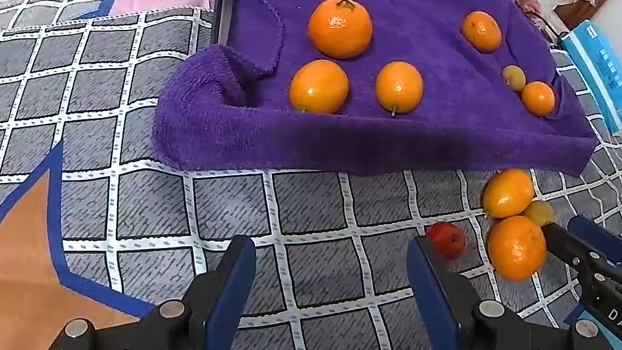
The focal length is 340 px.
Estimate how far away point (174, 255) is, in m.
0.14
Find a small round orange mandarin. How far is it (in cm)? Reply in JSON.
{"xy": [320, 85], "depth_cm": 18.1}
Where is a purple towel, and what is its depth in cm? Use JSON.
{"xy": [224, 112], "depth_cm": 14.7}
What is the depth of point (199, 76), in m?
0.15
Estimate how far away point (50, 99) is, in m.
0.15
